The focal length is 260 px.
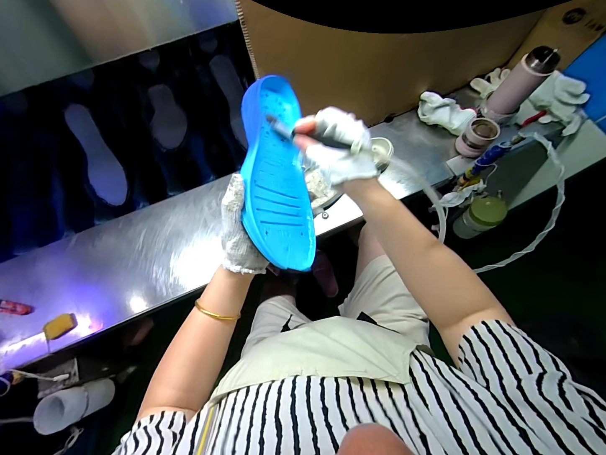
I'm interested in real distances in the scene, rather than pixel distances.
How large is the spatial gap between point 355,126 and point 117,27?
0.674m

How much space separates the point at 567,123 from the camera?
663mm

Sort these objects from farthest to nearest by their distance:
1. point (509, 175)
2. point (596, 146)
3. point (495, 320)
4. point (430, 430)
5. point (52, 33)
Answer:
point (509, 175)
point (596, 146)
point (52, 33)
point (495, 320)
point (430, 430)

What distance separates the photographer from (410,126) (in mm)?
710

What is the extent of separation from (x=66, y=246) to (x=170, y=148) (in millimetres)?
332

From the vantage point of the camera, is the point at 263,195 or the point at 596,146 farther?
the point at 596,146

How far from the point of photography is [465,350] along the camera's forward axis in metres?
0.265

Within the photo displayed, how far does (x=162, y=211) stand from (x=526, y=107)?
3.124ft

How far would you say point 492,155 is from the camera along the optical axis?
20.53 inches

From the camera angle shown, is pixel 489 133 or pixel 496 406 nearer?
pixel 496 406

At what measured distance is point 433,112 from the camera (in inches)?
25.06

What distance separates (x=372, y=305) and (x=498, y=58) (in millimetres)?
725

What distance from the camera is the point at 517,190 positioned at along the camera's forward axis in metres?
0.909

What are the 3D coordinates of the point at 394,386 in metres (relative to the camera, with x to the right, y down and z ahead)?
(0.081, 0.140, 0.228)

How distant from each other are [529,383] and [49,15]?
0.958 m

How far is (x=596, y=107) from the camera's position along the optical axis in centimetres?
66.2

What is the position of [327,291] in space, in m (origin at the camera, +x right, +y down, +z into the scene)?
(0.117, 0.306, 1.243)

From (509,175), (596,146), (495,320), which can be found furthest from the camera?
(509,175)

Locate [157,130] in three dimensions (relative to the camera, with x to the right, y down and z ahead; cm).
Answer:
(-35.1, -23.4, 62.6)

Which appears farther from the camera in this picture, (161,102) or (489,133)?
(161,102)

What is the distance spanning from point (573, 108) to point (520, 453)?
86.2 centimetres

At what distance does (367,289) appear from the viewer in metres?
0.548

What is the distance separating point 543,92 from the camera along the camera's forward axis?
2.248ft
